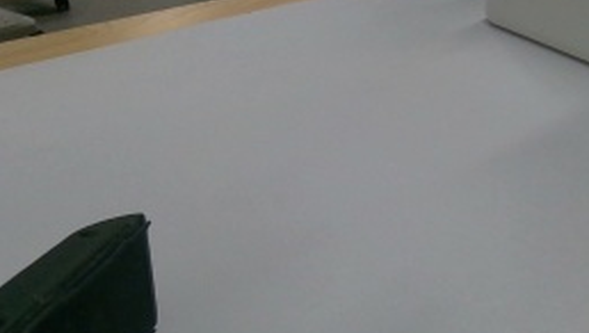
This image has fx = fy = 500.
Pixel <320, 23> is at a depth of 43.1 centimeters.
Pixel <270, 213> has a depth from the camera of 24.0 centimeters.
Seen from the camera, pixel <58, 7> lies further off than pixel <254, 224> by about 180.6 centimeters.
